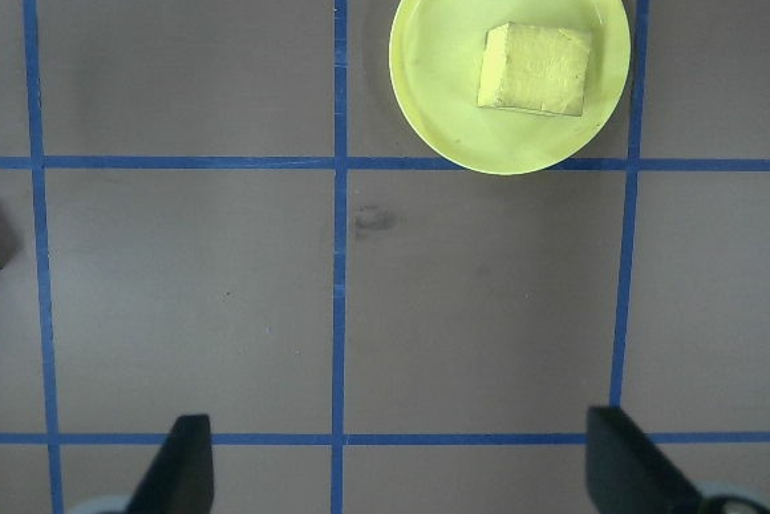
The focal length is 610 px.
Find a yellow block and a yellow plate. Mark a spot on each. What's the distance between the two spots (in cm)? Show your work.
Yellow block: pixel (534, 69), depth ≈ 42.8 cm
Yellow plate: pixel (438, 56), depth ≈ 48.3 cm
Gap across the image ≈ 6.2 cm
Depth gap = 48.3 - 42.8 = 5.5 cm
Total distance = sqrt(gap across the image^2 + depth gap^2) = sqrt(6.2^2 + 5.5^2) = 8.3 cm
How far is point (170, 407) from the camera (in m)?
0.53
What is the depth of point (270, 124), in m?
0.49
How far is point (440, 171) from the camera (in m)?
0.50
